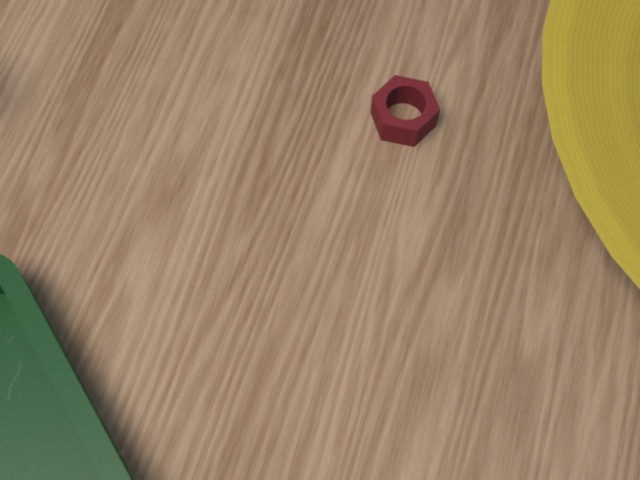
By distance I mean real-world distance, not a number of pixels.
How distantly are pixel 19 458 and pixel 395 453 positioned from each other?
0.104 meters

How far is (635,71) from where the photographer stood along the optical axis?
1.036 feet

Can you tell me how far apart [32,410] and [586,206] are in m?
0.169

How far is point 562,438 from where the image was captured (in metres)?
0.273

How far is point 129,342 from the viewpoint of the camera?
28.4cm

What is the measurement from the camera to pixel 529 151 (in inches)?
12.36

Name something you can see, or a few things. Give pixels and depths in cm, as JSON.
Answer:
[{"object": "nut", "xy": [405, 95], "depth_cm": 31.7}]

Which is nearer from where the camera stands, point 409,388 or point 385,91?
point 409,388

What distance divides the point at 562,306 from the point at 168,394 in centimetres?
11.9

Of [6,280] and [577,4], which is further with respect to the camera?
[577,4]

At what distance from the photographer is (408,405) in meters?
0.277

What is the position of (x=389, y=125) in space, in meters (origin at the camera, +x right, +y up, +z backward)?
(0.022, 0.036, -0.306)

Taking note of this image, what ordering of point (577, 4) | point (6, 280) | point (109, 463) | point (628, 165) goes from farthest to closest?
point (577, 4)
point (628, 165)
point (6, 280)
point (109, 463)

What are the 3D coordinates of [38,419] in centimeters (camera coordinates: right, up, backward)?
(-7.9, -5.0, -27.1)

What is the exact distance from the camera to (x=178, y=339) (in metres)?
0.285

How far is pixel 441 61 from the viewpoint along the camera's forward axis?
0.329 metres

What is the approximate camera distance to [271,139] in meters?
0.315
